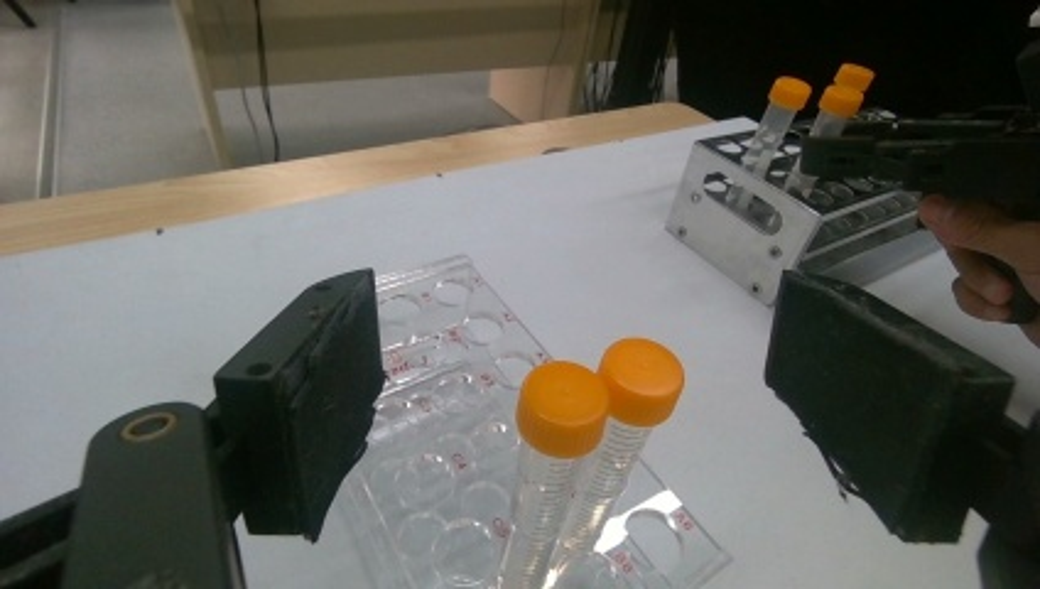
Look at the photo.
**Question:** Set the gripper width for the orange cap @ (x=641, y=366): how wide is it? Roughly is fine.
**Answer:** ~2 cm

